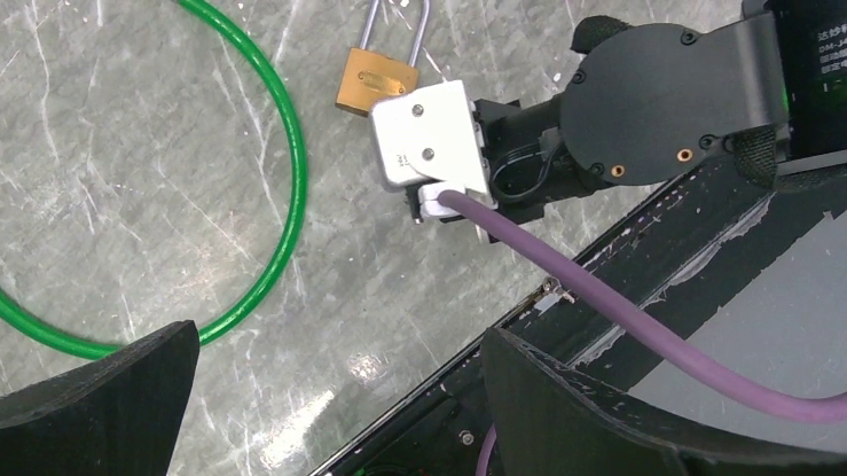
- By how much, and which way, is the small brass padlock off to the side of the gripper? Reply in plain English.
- Just about 1.9cm right.
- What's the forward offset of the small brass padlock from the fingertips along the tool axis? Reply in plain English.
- 27.6cm or so.
